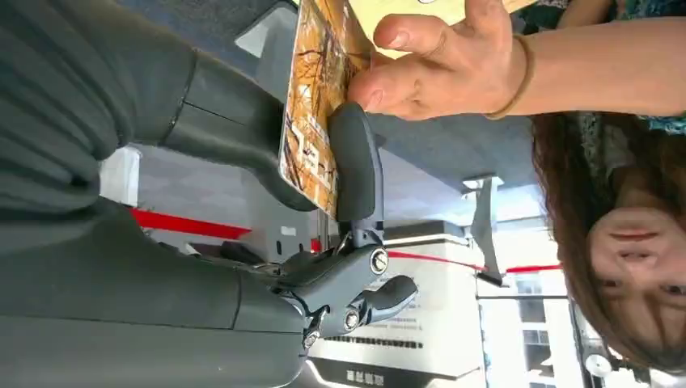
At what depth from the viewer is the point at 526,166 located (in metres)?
3.638

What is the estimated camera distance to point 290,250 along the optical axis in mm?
1227

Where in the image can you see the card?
(311, 121)

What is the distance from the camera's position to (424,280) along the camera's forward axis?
6.048m

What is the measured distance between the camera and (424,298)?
597.2cm

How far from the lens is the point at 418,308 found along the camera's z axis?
5986 mm
